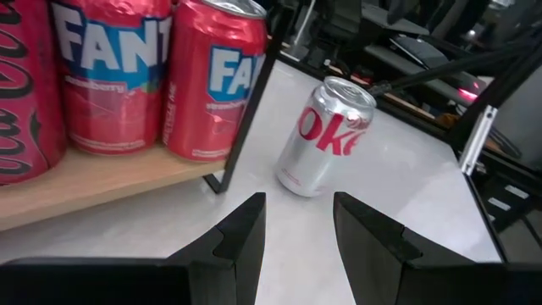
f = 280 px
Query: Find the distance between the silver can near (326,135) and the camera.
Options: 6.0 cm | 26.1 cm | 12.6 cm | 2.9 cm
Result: 26.1 cm
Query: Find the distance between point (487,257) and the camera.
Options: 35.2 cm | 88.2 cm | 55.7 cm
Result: 35.2 cm
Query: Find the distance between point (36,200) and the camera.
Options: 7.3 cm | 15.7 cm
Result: 15.7 cm
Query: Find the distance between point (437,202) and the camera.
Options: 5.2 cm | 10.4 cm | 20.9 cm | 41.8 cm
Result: 41.8 cm
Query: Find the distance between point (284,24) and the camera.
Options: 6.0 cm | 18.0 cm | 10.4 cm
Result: 18.0 cm
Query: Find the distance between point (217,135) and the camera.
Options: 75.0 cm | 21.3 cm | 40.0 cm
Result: 21.3 cm
